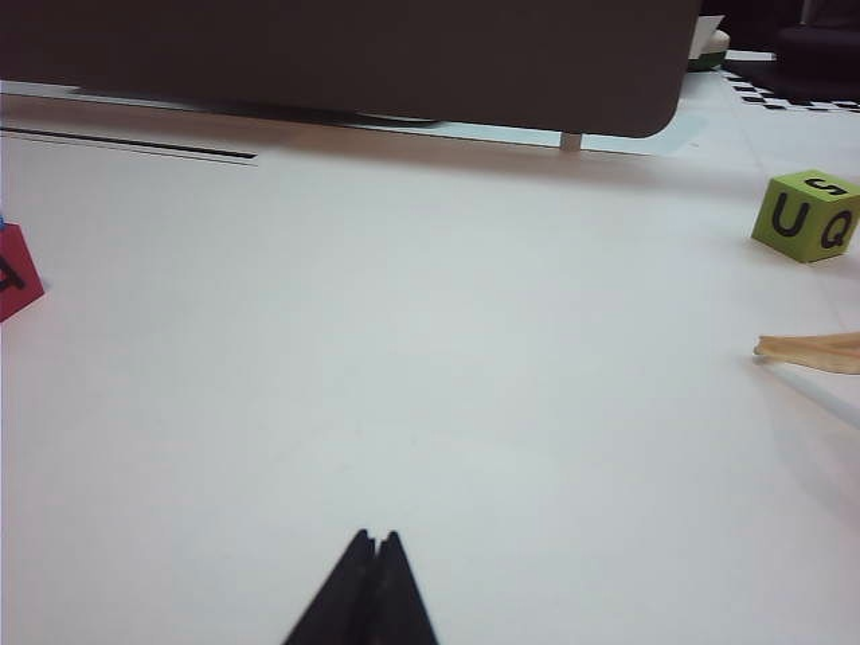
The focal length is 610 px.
> Am I, at my fingertips, closer than 200 mm to the red block seen at [19, 278]?
no
